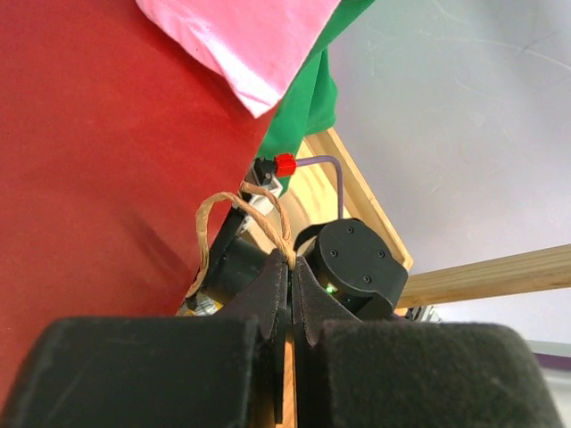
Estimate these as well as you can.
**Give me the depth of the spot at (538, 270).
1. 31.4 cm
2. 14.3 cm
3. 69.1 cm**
1.

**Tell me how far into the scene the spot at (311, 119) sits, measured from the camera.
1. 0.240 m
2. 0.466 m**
2.

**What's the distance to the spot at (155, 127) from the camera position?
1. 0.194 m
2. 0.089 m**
1.

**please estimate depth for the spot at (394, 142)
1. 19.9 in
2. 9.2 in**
1.

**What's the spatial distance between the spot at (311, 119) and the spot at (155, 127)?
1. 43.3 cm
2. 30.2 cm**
2.

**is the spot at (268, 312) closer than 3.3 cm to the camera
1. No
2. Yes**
1.

